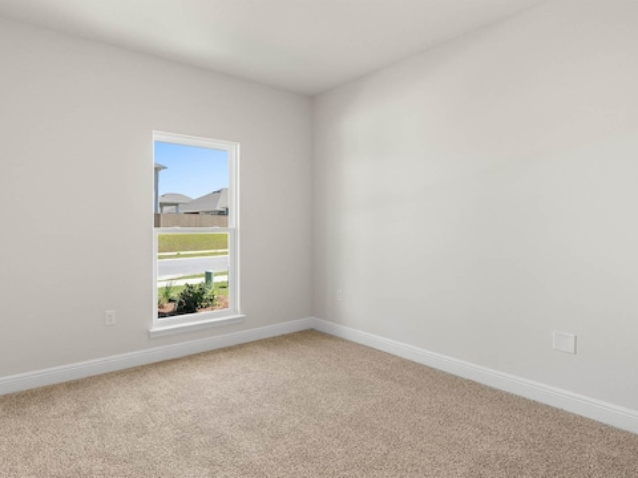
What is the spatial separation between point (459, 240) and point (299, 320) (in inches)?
77.4

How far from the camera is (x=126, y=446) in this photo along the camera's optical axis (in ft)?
6.56

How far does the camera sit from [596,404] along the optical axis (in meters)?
2.44

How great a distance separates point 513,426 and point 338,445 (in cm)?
103

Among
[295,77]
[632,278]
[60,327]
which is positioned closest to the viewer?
[632,278]

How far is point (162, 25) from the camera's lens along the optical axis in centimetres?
276

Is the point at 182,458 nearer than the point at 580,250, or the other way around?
the point at 182,458

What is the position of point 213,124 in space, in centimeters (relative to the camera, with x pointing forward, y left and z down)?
(363, 98, -106)

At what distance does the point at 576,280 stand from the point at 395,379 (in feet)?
4.47

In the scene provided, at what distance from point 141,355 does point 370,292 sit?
6.86 feet

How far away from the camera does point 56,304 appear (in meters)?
2.81

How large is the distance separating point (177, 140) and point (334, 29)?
1621mm

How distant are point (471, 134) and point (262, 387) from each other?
2.39m

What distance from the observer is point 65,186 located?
2.84 m

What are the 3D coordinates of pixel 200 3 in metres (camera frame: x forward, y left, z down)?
(2.51, 0.77, -1.52)

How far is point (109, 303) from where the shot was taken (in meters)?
3.06

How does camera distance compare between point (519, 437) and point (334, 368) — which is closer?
point (519, 437)

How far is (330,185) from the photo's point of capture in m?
4.21

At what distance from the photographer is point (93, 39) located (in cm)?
293

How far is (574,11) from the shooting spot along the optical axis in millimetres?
2487

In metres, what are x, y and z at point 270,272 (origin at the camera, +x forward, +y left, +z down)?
(4.09, 0.51, 0.35)

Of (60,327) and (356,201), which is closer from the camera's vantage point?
(60,327)

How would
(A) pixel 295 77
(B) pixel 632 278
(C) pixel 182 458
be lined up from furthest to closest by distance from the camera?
(A) pixel 295 77 → (B) pixel 632 278 → (C) pixel 182 458
